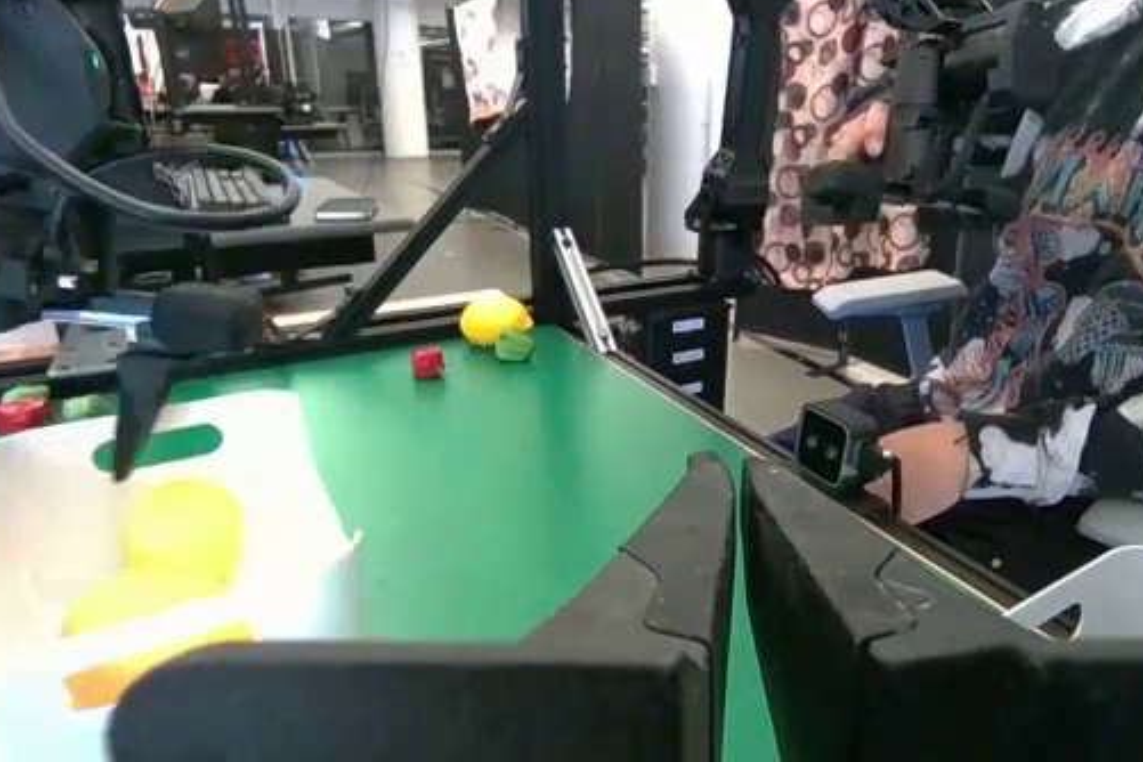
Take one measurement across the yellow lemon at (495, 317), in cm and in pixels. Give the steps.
Actual size ≈ 6.6 cm
Edge pixels: (462, 332), (522, 306)
Apparent size = √((522 - 462)² + (332 - 306)²) = 65 px
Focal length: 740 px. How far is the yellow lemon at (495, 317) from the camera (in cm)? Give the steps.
Depth = focal length × actual size / apparent size = 740 × 6.6 / 65 = 75.1 cm
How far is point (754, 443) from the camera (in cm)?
54.8
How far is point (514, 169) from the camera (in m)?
0.80
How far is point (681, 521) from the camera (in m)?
0.08
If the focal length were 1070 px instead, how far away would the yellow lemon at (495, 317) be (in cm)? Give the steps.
Depth = focal length × actual size / apparent size = 1070 × 6.6 / 65 = 108.6 cm
